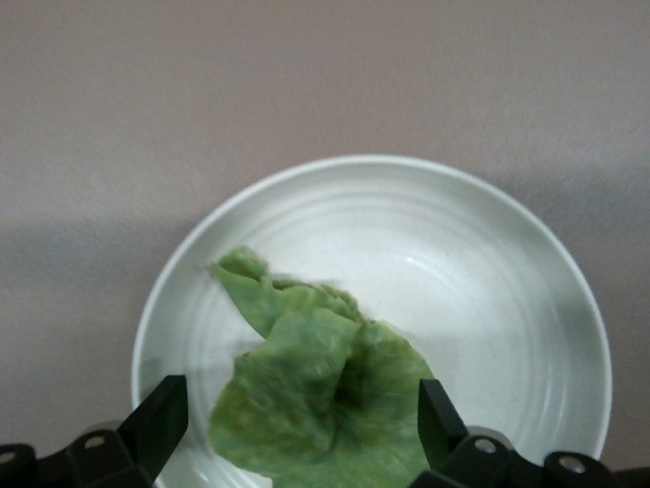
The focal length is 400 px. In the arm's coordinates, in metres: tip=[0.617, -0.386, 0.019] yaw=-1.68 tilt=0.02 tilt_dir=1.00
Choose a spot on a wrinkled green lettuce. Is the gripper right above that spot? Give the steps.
Wrinkled green lettuce: at (316, 392)
Going straight down, the gripper lands at: (304, 391)
Error right in the picture ≈ 0.005 m
Error up in the picture ≈ 0.000 m
Picture right, in the arm's axes = (cos(yaw), sin(yaw)) = (cos(-1.68), sin(-1.68)) = (-0.109, -0.994)
Picture up, in the arm's axes = (-sin(yaw), cos(yaw)) = (0.994, -0.109)
Move = error right × picture right + error up × picture up = 0.005 × (-0.109, -0.994) + 0.000 × (0.994, -0.109) = (-0.001, -0.005) m
Goal = tip + move = (0.617, -0.386) + (-0.001, -0.005) = (0.616, -0.391) m
Length of the move = √((-0.001)² + (-0.005)²) = 0.005 m
Lined up (within 0.02 m)? 0.005 < 0.02, so yes
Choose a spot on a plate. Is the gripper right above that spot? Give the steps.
Plate: at (507, 286)
Going straight down, the gripper lands at: (304, 391)
Error right in the picture ≈ 0.090 m
Error up in the picture ≈ 0.043 m
Picture right, in the arm's axes = (cos(yaw), sin(yaw)) = (cos(-1.68), sin(-1.68)) = (-0.109, -0.994)
Picture up, in the arm's axes = (-sin(yaw), cos(yaw)) = (0.994, -0.109)
Move = error right × picture right + error up × picture up = 0.090 × (-0.109, -0.994) + 0.043 × (0.994, -0.109) = (0.033, -0.094) m
Goal = tip + move = (0.617, -0.386) + (0.033, -0.094) = (0.650, -0.480) m
Length of the move = √(0.033² + (-0.094)²) = 0.100 m
Lined up (within 0.02 m)? 0.100 ≥ 0.02, so no
